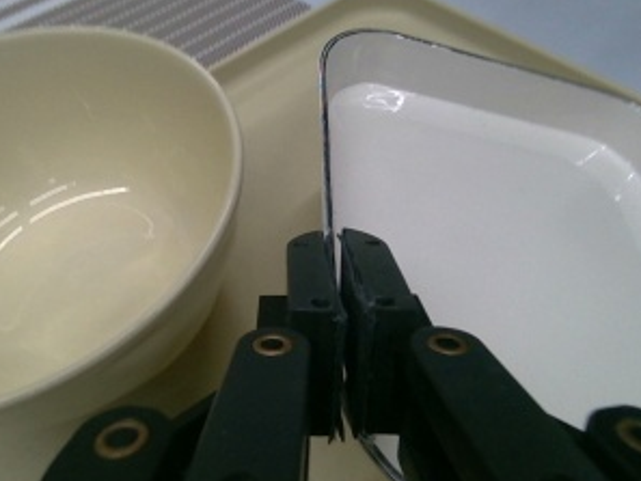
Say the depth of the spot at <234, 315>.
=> Approx. 161 millimetres.
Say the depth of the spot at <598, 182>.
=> Approx. 204 millimetres.
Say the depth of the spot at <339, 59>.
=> Approx. 197 millimetres.
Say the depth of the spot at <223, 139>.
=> Approx. 135 millimetres.
